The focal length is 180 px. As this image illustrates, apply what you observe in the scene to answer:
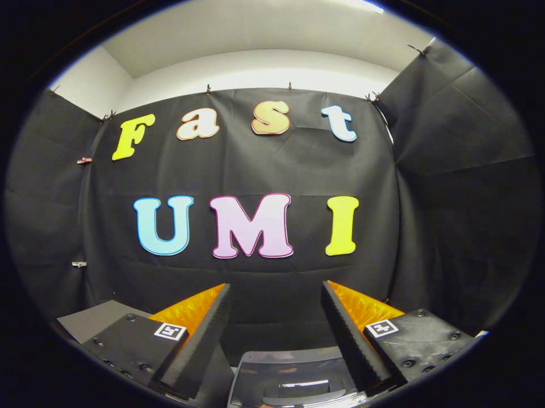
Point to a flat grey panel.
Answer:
[93, 317]

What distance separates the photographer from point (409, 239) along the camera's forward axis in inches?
27.66

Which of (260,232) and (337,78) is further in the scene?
(337,78)

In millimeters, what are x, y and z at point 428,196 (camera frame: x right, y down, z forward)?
(711, -41, 601)

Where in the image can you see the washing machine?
(292, 377)

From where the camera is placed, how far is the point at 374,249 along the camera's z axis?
755 millimetres

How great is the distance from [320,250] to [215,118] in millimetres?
876

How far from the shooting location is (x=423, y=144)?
1.909 ft

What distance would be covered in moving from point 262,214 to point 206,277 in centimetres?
40.7

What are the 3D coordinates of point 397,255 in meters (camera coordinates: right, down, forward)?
(0.652, 0.310, 0.752)

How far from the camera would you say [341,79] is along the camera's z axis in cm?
91.4

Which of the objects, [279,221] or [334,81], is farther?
[334,81]

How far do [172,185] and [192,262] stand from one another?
1.329ft

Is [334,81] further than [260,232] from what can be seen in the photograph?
Yes

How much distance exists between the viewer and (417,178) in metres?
0.662

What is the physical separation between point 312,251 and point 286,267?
0.136 m

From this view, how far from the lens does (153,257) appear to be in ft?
2.233

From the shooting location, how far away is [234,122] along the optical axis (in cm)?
79.2

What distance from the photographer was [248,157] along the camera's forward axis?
76.9 cm
